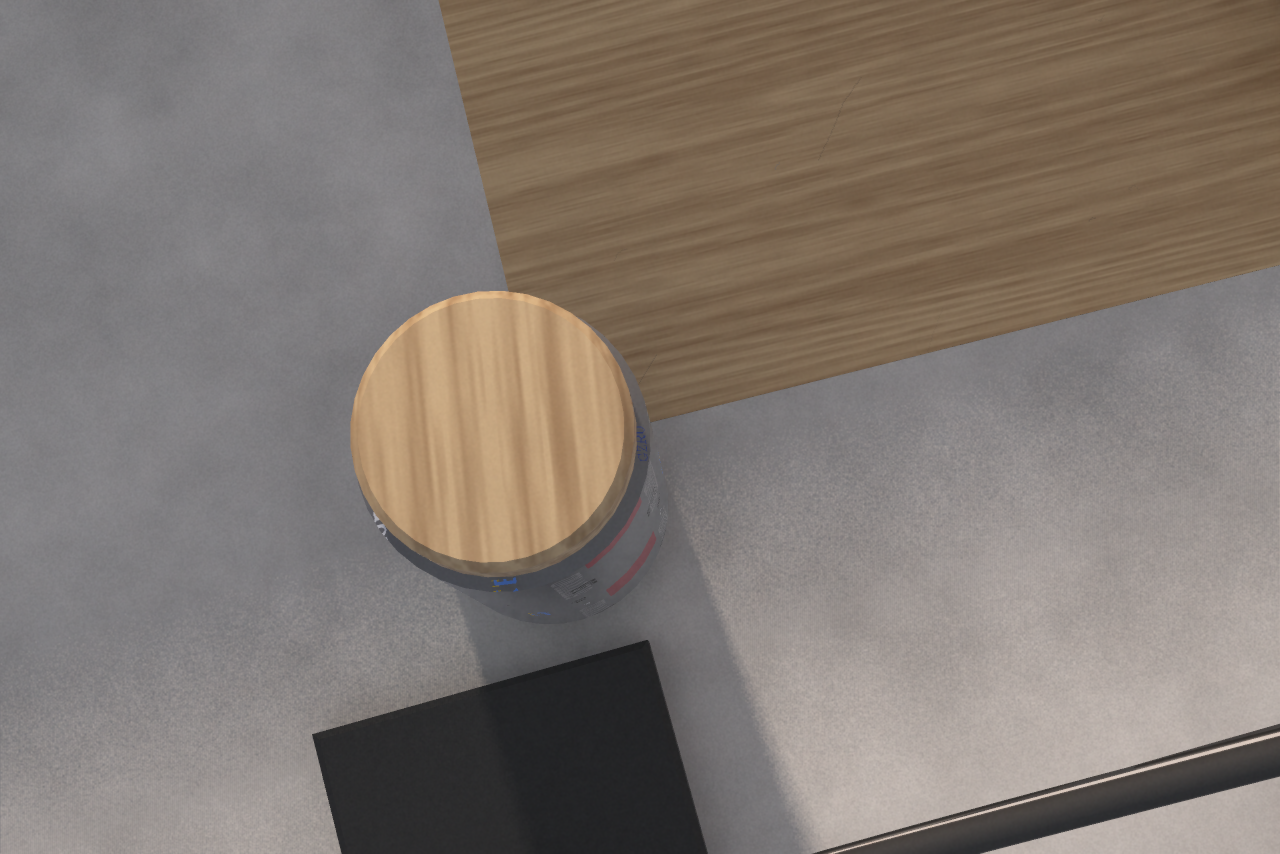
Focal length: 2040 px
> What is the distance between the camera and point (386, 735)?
0.546 metres
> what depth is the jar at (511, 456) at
0.425 metres
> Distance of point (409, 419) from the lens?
0.428 metres
